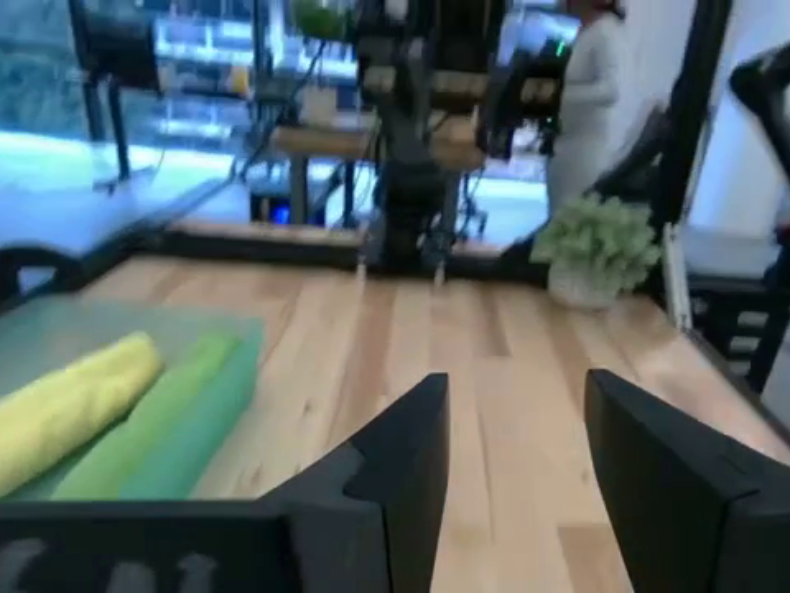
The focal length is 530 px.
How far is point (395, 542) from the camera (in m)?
0.062
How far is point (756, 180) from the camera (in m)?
3.394
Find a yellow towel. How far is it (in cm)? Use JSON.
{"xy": [12, 438], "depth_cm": 32.1}
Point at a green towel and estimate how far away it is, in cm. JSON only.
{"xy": [92, 483], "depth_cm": 28.2}
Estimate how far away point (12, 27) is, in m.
3.394
